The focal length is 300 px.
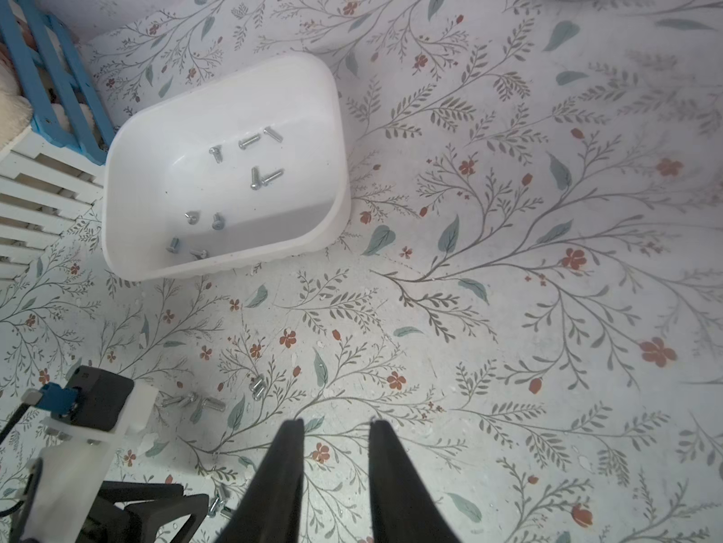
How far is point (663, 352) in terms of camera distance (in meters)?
0.23

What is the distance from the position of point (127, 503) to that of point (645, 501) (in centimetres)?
35.8

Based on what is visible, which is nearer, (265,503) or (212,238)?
(265,503)

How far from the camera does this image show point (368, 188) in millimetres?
294

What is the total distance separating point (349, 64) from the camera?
0.32 metres

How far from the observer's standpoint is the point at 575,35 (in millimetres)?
277

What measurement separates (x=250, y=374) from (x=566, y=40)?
1.324 ft

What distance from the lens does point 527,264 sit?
0.26 meters

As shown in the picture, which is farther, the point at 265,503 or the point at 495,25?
the point at 495,25

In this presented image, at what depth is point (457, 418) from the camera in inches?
9.88

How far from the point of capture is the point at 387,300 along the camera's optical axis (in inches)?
10.85

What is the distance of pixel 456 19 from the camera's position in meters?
0.30

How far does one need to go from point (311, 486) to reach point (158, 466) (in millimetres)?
168

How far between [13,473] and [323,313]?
1.411 feet

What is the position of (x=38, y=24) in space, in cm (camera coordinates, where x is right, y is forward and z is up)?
(-42.4, 35.3, 30.1)

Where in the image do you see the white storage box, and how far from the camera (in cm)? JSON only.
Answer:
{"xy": [149, 155], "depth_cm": 31.6}

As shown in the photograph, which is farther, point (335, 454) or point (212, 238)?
point (212, 238)

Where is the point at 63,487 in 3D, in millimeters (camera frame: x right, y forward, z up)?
(-170, 160, -115)
